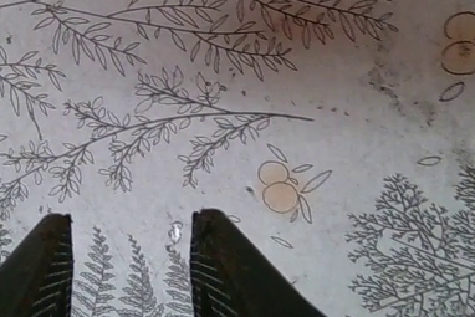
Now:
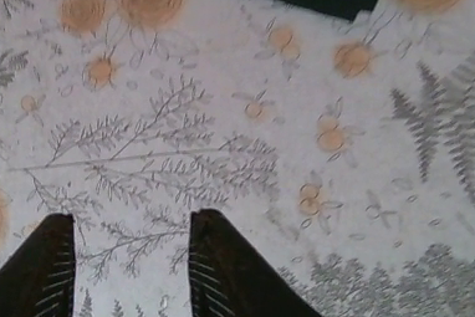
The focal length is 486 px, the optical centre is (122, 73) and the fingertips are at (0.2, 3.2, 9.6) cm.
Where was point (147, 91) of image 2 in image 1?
out of view
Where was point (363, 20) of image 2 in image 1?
out of view
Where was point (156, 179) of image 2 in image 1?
[154, 22]
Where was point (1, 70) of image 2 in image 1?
out of view
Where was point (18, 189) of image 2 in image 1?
out of view
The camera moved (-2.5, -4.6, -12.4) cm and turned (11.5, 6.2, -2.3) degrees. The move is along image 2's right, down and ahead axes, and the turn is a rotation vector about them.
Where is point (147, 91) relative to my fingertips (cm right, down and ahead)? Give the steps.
Match in image 1: out of view, so can't triangulate
Depth by eye ≈ 27.8 cm
Right of the camera = (x - centre x) · depth / focal length = (147 - 122) · 27.8 / 486 = 1.4 cm
Down from the camera = (y - centre y) · depth / focal length = (91 - 73) · 27.8 / 486 = 1.0 cm
From the fingertips = (right, down, depth) - fingertips = (1.4, 1.0, 27.8) - (0.2, 3.2, 9.6) = (1.2, -2.2, 18.2) cm
Between the fingers? no
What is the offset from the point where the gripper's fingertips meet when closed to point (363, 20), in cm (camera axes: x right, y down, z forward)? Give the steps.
Match in image 1: out of view, so can't triangulate
Depth by eye ≈ 25.6 cm
Right of the camera = (x - centre x) · depth / focal length = (363 - 122) · 25.6 / 486 = 12.7 cm
Down from the camera = (y - centre y) · depth / focal length = (20 - 73) · 25.6 / 486 = -2.8 cm
From the fingertips = (right, down, depth) - fingertips = (12.7, -2.8, 25.6) - (0.2, 3.2, 9.6) = (12.5, -6.0, 16.0) cm
Between the fingers? no
